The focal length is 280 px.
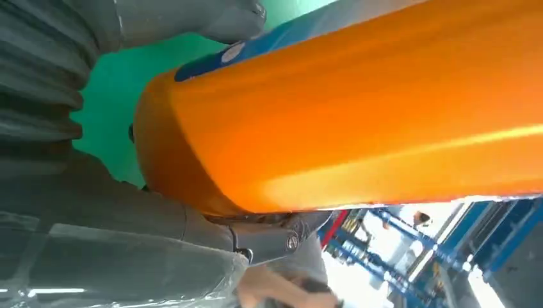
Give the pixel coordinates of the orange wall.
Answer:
[358,108]

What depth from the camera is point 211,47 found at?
0.947 ft

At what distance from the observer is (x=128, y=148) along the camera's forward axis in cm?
27.2

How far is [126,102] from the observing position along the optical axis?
0.800ft
